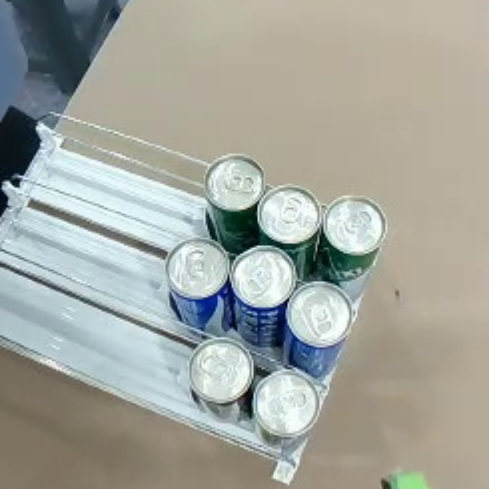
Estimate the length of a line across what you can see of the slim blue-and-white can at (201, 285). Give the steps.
Physical size ≈ 4.5 cm
Edge pixels: (171, 288), (229, 284)
Size in the image = √((229 − 171)² + (288 − 284)²) = 58 px
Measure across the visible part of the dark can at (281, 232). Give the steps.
Physical size ≈ 4.6 cm
Edge pixels: (260, 232), (318, 232)
Size in the image = 318 − 260 = 58 px
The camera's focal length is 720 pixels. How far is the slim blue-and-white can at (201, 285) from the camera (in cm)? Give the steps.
Depth = focal length × physical size ÷ size in the image = 720 × 4.5 ÷ 58 = 55.9 cm
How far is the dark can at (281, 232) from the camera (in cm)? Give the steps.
Depth = focal length × physical size ÷ size in the image = 720 × 4.6 ÷ 58 = 57.1 cm
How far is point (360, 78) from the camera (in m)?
0.773
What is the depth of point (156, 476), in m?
0.650
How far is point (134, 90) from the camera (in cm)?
79.3
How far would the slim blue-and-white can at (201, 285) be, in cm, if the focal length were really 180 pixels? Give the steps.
Depth = focal length × physical size ÷ size in the image = 180 × 4.5 ÷ 58 = 14.0 cm
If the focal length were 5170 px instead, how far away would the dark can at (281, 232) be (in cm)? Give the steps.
Depth = focal length × physical size ÷ size in the image = 5170 × 4.6 ÷ 58 = 410.0 cm
